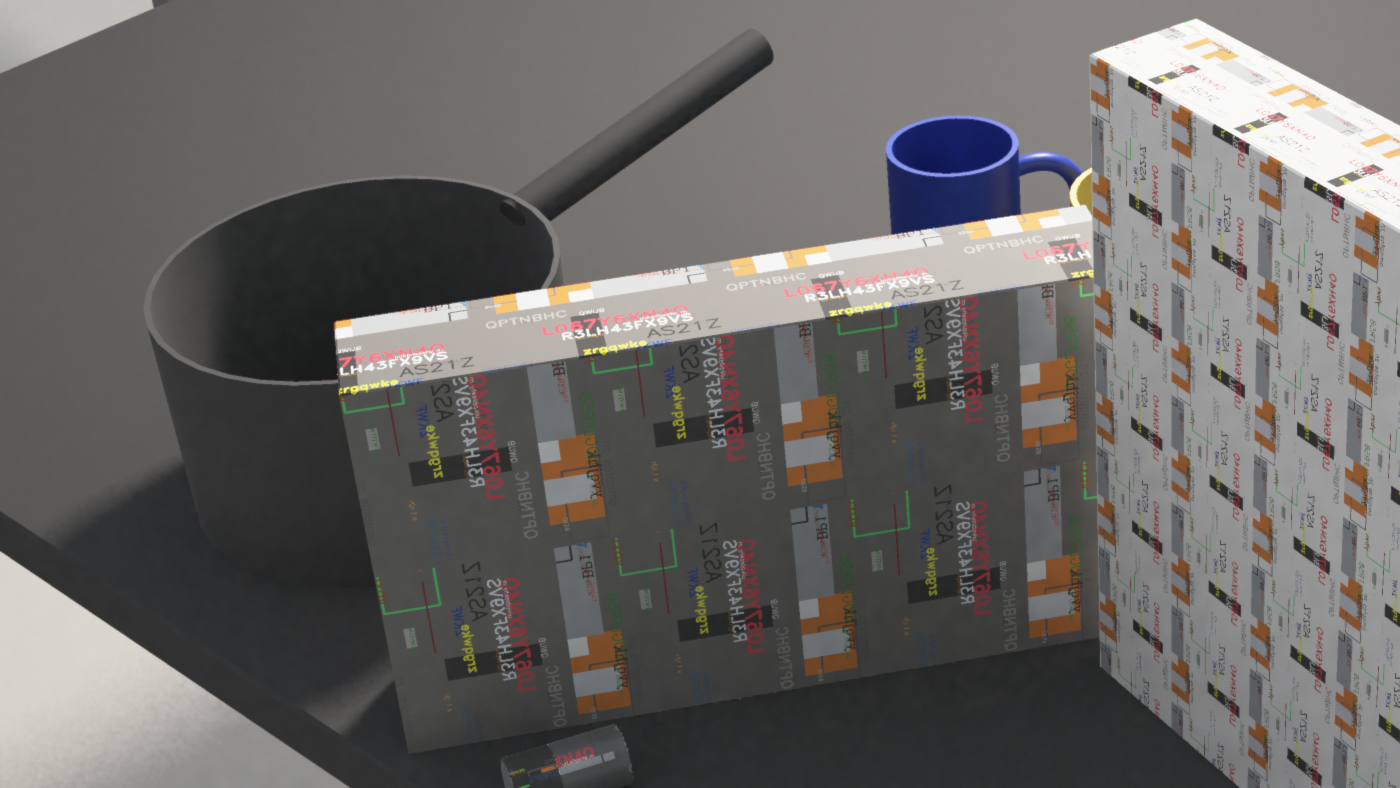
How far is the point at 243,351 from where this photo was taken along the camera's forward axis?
1373 mm

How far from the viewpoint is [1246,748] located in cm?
107.0

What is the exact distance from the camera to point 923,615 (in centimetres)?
115.5

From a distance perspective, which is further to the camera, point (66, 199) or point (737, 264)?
point (66, 199)

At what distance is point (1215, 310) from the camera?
98.5 cm

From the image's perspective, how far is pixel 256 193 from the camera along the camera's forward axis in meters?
1.62

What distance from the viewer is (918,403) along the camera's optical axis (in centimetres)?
109.8

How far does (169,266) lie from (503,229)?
166 mm

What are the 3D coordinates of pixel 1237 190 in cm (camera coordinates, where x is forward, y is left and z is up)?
(94.7, -19.0, 7.2)

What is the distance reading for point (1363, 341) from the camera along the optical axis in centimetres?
90.9

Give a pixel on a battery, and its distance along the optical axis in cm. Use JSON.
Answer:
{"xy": [572, 763], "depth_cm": 110.2}

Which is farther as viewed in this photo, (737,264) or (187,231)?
(187,231)

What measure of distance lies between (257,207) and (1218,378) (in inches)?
21.76

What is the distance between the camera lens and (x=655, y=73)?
1.71 m

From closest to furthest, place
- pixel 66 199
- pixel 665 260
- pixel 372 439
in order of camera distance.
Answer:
1. pixel 372 439
2. pixel 665 260
3. pixel 66 199

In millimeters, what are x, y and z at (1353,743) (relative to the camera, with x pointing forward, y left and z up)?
(998, -243, -130)

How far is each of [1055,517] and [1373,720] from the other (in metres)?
0.20

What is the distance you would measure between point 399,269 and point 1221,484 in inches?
20.52
